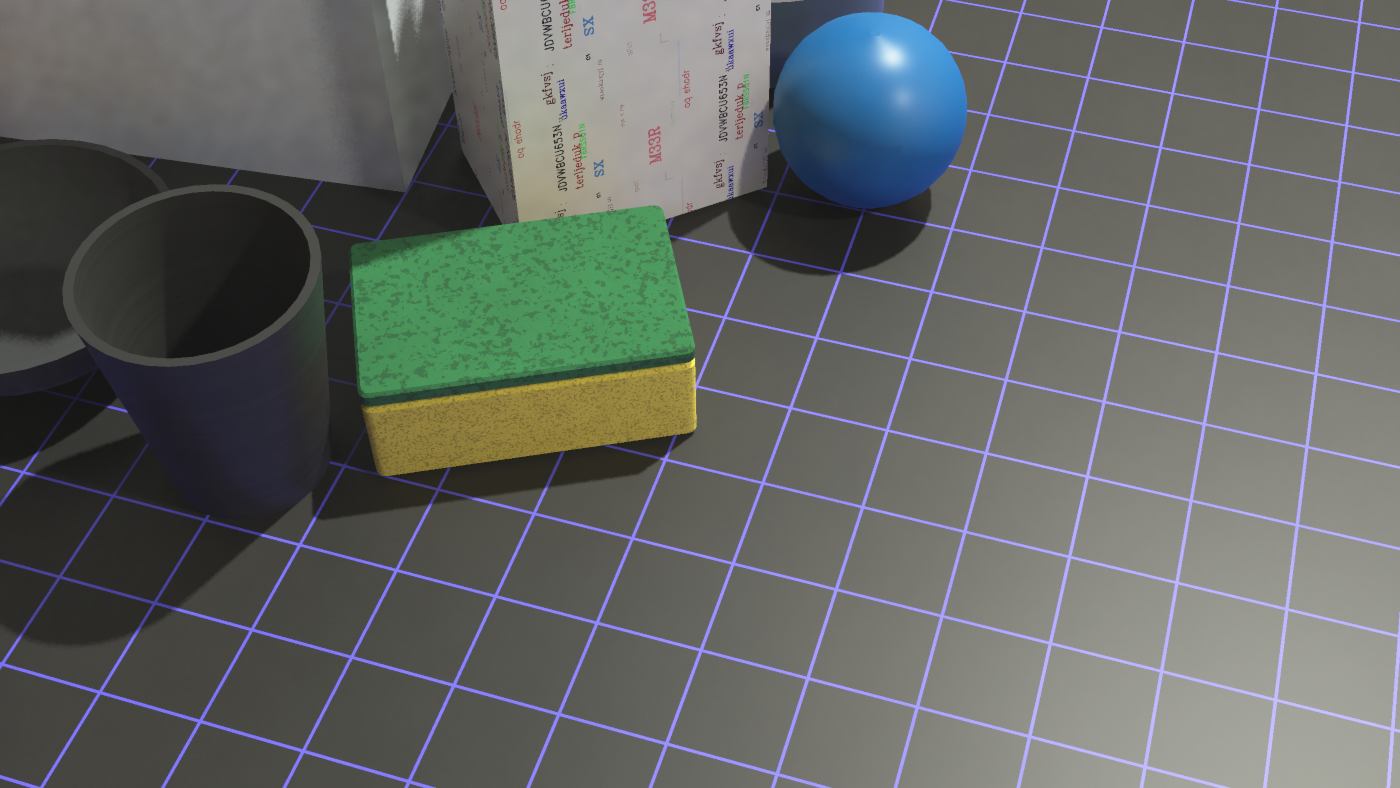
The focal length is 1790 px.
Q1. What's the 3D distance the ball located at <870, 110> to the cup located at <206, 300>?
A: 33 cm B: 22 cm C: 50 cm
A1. B

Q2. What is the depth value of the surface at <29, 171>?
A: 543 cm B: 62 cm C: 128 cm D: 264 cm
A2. B

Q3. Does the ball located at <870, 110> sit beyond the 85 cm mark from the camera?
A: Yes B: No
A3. B

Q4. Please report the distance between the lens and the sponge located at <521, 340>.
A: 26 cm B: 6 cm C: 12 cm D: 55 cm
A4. D

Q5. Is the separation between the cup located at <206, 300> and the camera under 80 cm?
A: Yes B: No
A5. A

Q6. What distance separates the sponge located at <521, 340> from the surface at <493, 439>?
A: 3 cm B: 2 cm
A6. A

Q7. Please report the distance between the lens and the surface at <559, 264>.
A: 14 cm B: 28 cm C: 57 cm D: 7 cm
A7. C

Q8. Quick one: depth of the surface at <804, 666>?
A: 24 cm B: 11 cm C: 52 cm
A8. C

